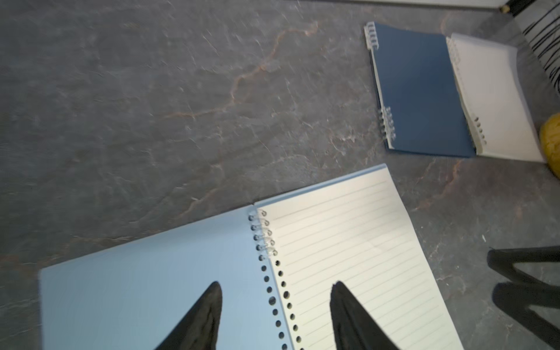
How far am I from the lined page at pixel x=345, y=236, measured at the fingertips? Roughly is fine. 0.15 m
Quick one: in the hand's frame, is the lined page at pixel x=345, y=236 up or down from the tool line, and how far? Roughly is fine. 0.07 m down
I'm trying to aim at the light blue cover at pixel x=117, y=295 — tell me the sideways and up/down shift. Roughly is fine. 0.14 m left and 0.07 m down
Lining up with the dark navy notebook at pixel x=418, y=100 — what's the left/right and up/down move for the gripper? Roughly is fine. 0.22 m right and 0.05 m up
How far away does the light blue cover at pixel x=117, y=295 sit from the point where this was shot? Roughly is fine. 0.17 m
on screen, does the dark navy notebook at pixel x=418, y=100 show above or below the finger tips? above
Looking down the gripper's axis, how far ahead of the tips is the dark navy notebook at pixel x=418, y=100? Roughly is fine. 0.25 m
